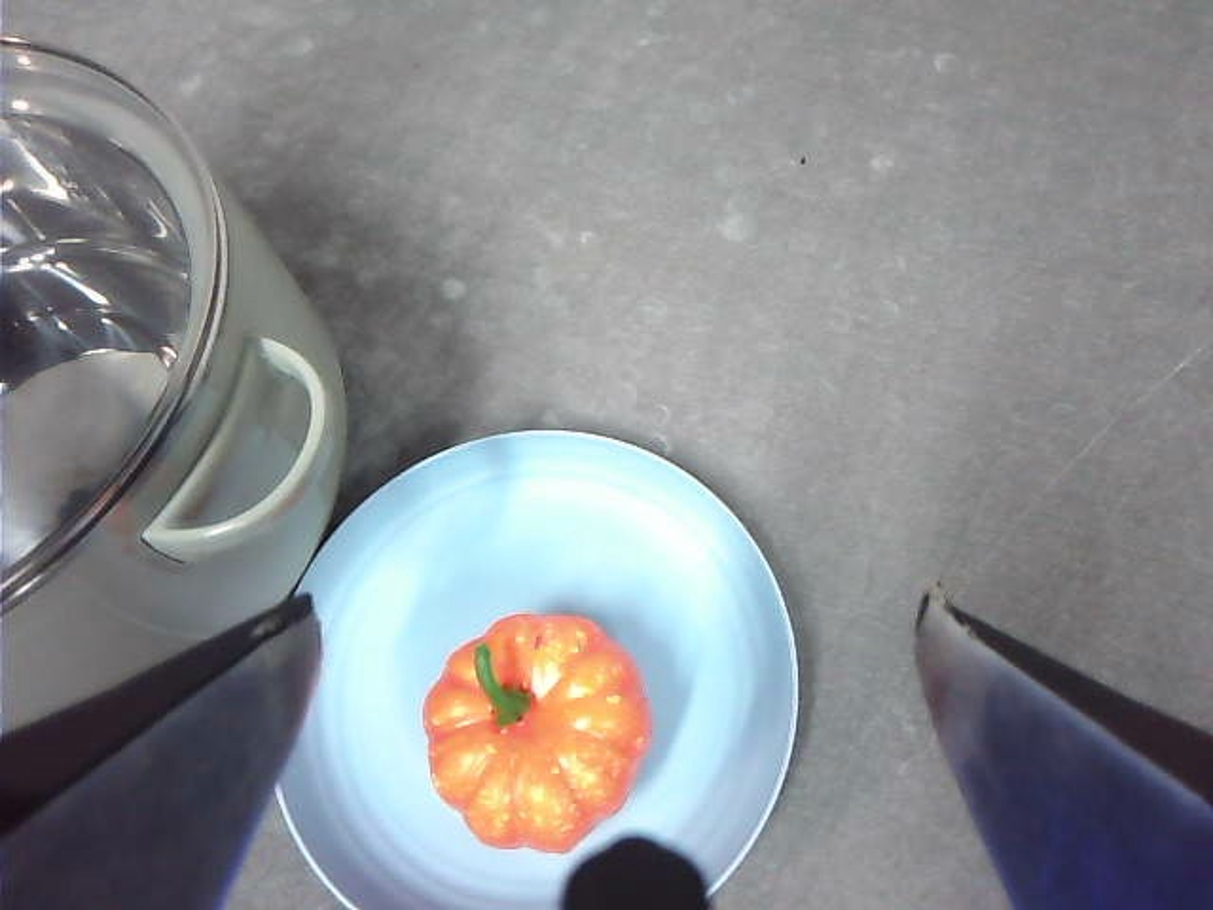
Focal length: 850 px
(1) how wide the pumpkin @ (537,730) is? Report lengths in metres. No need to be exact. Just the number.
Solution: 0.08
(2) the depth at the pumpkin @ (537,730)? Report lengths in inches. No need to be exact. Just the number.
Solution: 11
